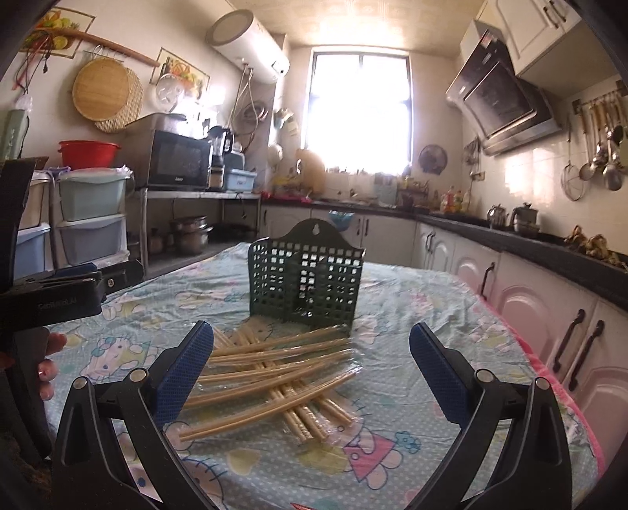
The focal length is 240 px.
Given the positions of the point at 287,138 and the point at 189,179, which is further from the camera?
the point at 287,138

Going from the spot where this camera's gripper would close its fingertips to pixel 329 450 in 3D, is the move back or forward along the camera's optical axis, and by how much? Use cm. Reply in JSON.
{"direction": "forward", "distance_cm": 2.3}

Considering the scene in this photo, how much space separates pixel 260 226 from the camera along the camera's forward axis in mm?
1959

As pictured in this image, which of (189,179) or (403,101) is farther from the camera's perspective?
(403,101)

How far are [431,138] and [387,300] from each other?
7.305 feet

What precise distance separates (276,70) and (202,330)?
2.376 m

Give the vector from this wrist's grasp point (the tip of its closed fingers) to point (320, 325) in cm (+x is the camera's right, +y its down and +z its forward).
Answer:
(1.1, 6.8, 23.5)

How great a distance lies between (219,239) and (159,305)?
53.72 inches

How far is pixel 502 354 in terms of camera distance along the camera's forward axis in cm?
26.6

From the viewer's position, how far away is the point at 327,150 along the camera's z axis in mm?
2315

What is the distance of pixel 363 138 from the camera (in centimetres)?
222.0

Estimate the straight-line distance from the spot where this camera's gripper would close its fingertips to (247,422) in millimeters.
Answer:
123

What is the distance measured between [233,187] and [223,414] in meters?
1.628

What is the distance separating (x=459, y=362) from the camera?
7.2cm

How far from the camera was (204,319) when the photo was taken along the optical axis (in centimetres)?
35.0

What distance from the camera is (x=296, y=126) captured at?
2243 millimetres

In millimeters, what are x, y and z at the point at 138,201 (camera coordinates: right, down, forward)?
(-719, -234, 791)

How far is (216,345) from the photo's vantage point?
0.283 meters

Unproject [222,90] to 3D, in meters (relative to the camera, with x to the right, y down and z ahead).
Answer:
(-0.761, -1.428, 1.585)

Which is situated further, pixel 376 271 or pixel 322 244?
pixel 376 271

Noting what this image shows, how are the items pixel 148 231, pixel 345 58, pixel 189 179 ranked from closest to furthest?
pixel 189 179 < pixel 148 231 < pixel 345 58

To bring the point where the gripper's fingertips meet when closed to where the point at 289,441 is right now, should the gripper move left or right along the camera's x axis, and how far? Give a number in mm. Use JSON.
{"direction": "left", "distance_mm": 20}

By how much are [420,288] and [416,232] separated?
126.0 centimetres

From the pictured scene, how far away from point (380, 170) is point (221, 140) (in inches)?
61.56

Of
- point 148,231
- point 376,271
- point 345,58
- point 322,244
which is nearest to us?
point 322,244

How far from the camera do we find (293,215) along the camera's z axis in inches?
74.11

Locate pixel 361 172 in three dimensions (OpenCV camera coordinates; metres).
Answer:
(0.489, -0.844, 2.244)
